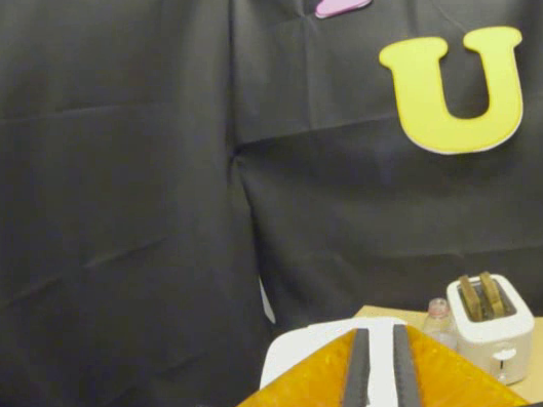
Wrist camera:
Are the camera and point [291, 186] separated by more than 64 inches?
=> No.
checking depth order, point [464, 333] or point [258, 234] nearer the camera?
=> It's point [464, 333].
how much farther is point [302, 283] compared to point [517, 221]
=> That's about 17.1 inches.
What depth does the camera see point [490, 27] at?
=> 21.4 inches, roughly.
